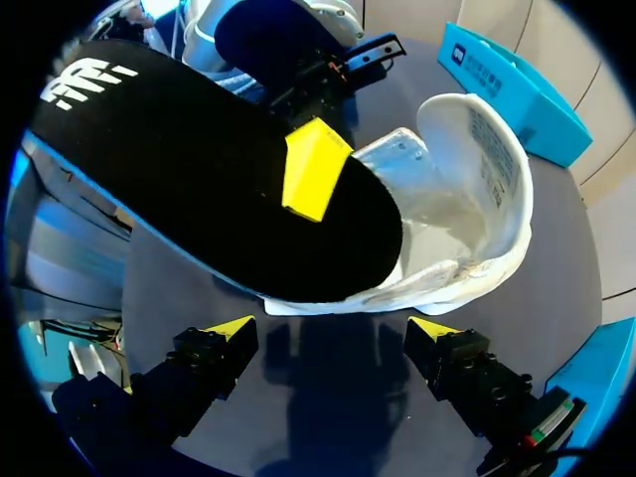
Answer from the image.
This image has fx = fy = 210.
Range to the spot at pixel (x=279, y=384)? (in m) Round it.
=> 0.17 metres
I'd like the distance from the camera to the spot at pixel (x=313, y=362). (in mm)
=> 172 millimetres
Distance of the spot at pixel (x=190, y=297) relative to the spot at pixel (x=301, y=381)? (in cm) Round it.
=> 15 centimetres
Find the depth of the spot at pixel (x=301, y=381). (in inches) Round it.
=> 7 inches
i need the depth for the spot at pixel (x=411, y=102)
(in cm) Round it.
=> 28 centimetres
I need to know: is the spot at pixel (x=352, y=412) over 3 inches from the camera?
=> yes
